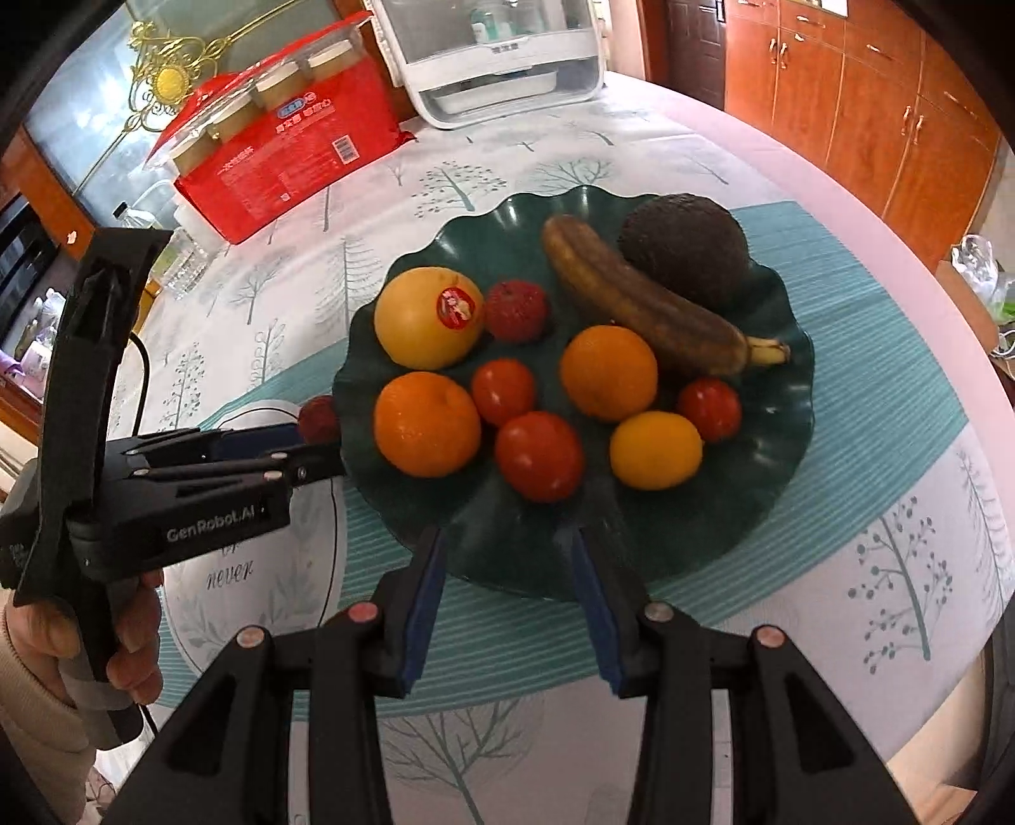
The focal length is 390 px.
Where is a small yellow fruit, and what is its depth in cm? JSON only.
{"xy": [657, 450], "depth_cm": 13.5}
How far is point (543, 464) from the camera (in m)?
0.145
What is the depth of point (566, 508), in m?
0.153
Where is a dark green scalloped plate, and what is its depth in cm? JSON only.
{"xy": [498, 537], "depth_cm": 14.6}
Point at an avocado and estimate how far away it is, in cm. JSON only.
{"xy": [685, 242], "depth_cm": 14.8}
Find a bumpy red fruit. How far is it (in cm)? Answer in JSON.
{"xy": [516, 304], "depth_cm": 17.6}
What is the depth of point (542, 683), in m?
0.136
